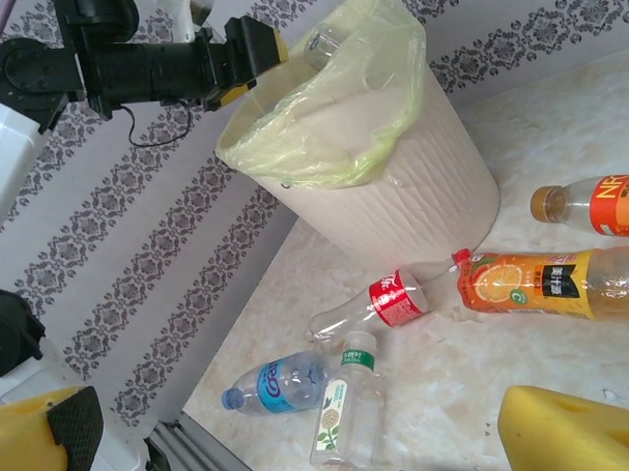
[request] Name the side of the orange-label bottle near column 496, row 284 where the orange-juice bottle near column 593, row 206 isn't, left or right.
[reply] left
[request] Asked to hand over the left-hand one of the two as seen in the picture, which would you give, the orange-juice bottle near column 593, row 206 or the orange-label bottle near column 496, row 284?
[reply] the orange-label bottle
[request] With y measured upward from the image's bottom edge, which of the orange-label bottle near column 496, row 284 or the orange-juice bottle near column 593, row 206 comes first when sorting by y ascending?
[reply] the orange-label bottle
